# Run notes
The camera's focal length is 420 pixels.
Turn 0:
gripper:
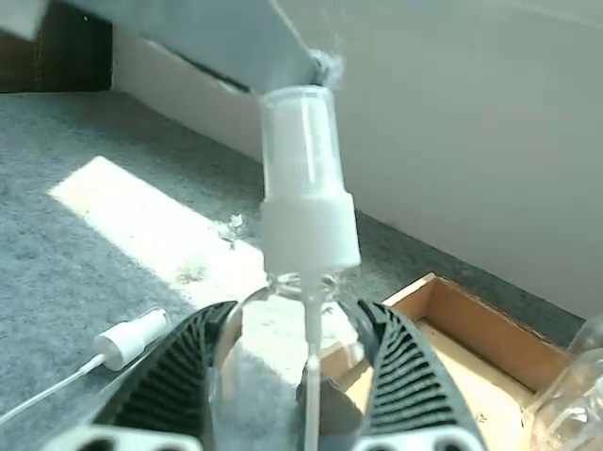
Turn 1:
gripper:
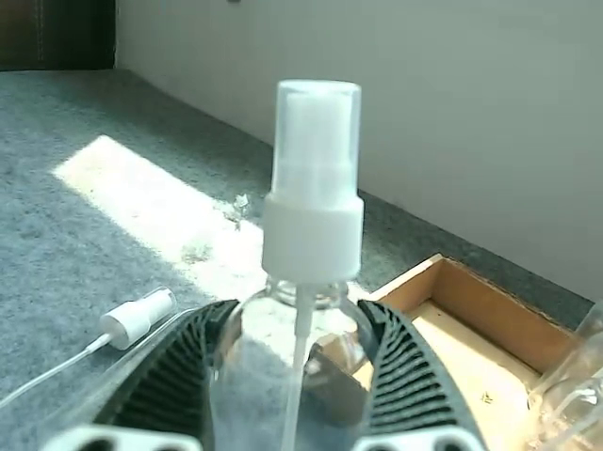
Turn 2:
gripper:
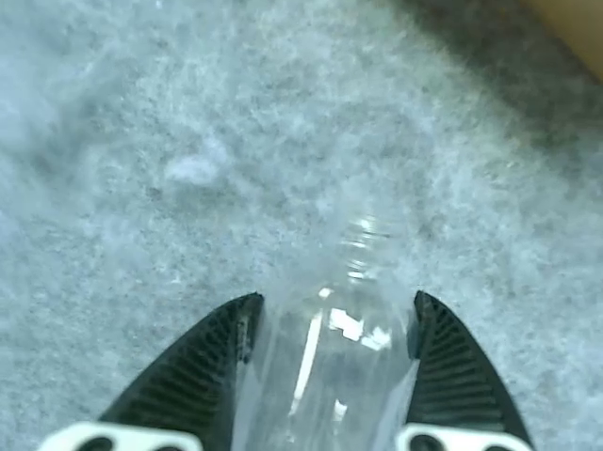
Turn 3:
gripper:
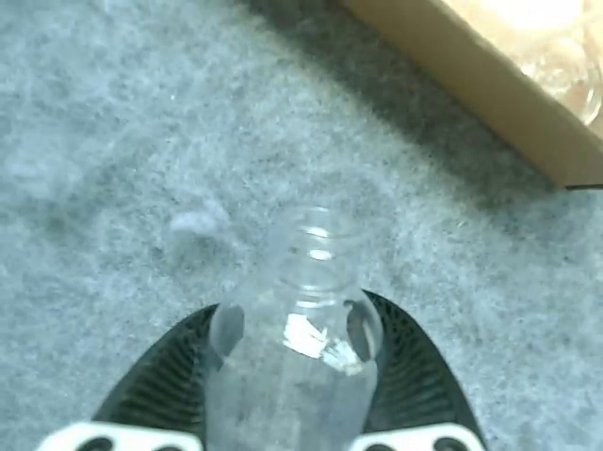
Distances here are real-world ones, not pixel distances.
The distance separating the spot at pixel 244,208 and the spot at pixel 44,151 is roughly 6 cm.
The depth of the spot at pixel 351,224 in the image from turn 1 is 10 cm.
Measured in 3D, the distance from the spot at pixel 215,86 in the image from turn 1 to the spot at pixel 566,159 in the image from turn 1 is 43 cm.
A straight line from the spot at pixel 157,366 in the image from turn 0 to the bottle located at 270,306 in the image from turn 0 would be 3 cm long.
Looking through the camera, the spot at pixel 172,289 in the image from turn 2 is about 13 cm away.
